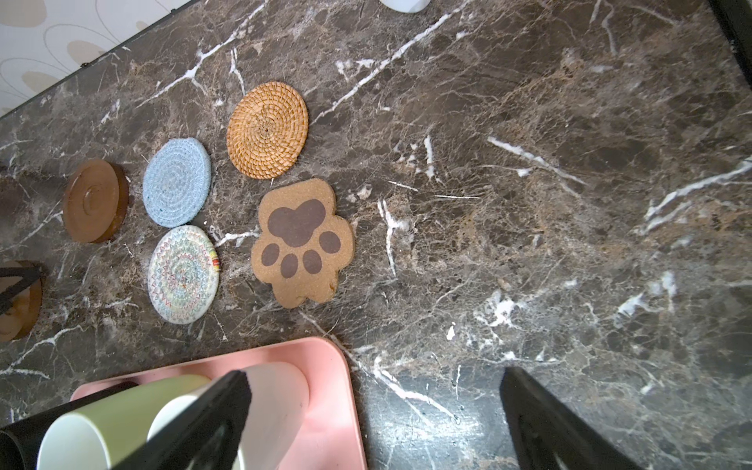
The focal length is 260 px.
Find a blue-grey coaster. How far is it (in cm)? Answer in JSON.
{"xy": [178, 170], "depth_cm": 32.7}
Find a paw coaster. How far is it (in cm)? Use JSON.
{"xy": [304, 247], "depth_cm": 27.2}
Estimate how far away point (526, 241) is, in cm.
22.3
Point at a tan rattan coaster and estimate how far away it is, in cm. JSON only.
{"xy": [267, 128], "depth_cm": 30.1}
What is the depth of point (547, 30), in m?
0.23
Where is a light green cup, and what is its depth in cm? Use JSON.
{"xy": [103, 434], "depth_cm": 18.9}
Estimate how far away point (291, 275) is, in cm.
27.3
